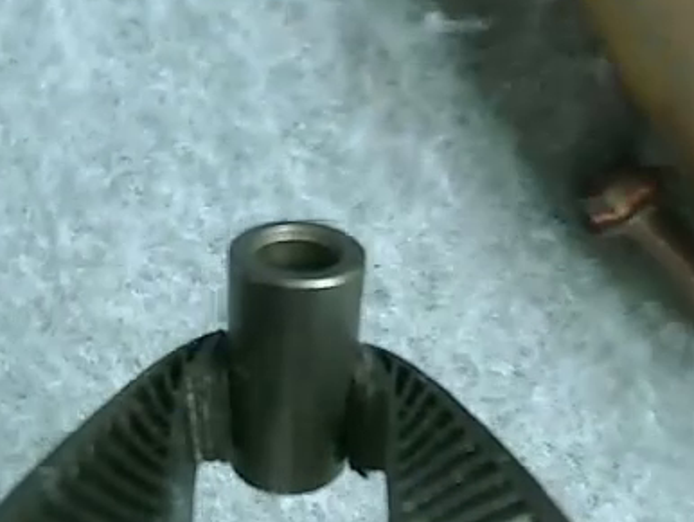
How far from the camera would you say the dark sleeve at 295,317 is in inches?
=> 4.1
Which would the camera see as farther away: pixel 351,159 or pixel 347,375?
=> pixel 351,159
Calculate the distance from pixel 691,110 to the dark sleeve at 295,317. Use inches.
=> 4.1
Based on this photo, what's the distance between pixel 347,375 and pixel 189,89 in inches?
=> 3.5
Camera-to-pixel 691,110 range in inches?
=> 6.4
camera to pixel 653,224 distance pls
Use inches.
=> 7.0
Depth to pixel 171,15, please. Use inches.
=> 6.8
